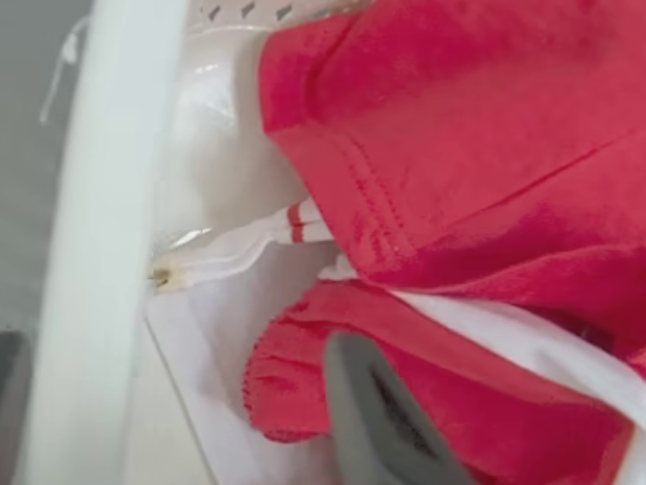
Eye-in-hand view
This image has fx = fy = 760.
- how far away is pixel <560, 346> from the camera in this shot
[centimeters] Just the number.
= 16.6
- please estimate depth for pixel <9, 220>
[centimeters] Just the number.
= 21.7
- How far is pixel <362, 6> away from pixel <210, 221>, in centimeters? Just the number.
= 6.5
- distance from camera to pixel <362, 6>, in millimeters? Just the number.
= 199
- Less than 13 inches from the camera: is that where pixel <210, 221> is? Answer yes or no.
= yes
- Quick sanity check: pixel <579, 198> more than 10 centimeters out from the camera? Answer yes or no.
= yes
